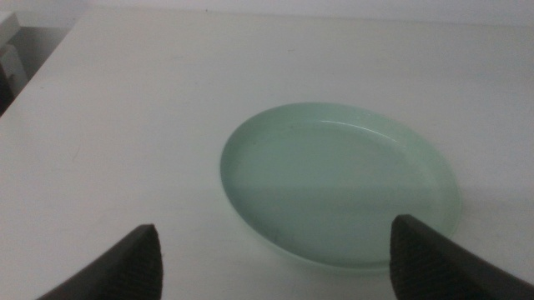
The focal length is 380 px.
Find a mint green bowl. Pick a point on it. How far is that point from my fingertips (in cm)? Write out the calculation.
Where the fingertips would meet: pixel (282, 242), depth ≈ 11.9 cm
Mint green bowl: pixel (339, 183), depth ≈ 30.3 cm
Ahead = object depth − fingertip depth = 30.3 − 11.9 = 18.4 cm
Right of the fingertips ≈ 5.1 cm
Down from the fingertips ≈ -0.3 cm
Total distance = √(ahead² + right² + down²) = √(18.4² + 5.1² + (-0.3)²) = 19.1 cm
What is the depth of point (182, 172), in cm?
30.5
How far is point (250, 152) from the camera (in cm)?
32.7
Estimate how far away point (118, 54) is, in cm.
46.0
